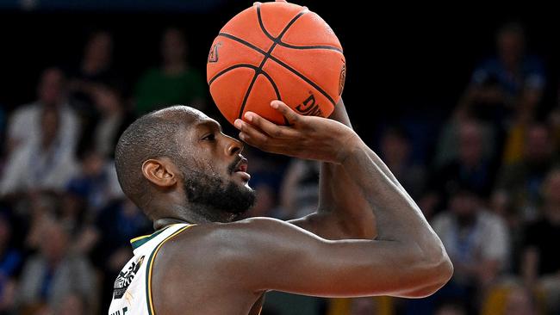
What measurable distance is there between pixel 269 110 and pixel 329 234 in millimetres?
1310

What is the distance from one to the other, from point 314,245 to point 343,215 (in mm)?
1646

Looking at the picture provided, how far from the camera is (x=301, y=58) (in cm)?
796

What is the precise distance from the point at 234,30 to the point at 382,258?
1.40m

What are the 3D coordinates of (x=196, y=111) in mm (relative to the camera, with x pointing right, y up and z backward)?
(-351, 194, -8352)

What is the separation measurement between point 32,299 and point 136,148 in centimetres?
1126

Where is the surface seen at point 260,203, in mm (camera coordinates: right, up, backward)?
(-181, -431, -18531)

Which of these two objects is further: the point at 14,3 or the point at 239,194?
the point at 14,3

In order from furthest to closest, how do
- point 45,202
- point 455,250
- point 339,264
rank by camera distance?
1. point 45,202
2. point 455,250
3. point 339,264

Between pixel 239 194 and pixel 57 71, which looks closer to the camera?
pixel 239 194

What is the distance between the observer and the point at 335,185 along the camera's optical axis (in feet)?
29.6

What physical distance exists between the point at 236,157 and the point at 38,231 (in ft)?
39.9

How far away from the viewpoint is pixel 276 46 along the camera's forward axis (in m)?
7.99

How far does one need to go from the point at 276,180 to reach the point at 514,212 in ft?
9.95

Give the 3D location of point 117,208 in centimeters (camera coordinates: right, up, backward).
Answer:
(-159, -50, -1939)

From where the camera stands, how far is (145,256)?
7.68 metres

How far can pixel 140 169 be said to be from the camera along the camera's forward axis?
8.17 metres

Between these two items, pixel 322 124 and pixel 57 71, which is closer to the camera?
pixel 322 124

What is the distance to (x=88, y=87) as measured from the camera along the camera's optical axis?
879 inches

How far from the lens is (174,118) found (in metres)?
8.26

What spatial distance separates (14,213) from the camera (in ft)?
67.9

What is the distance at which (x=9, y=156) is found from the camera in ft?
72.6

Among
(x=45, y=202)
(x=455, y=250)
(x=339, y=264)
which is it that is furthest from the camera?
(x=45, y=202)
